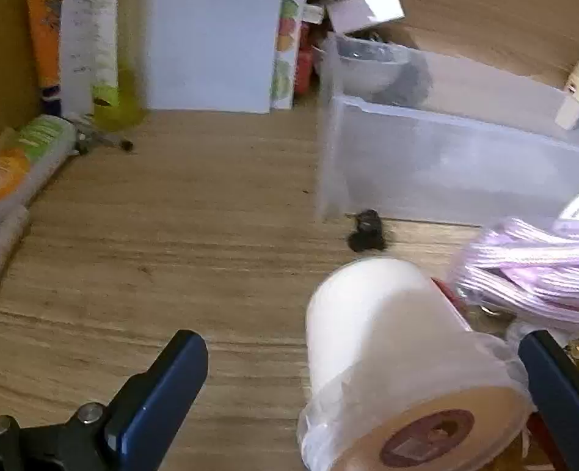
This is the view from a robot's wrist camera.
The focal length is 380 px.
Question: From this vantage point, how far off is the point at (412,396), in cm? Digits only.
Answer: 7.8

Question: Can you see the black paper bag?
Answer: no

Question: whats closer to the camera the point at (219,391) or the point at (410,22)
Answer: point at (219,391)

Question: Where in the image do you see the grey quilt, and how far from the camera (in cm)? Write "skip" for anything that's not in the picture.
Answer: skip

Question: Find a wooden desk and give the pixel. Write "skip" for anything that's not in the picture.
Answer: (216,223)

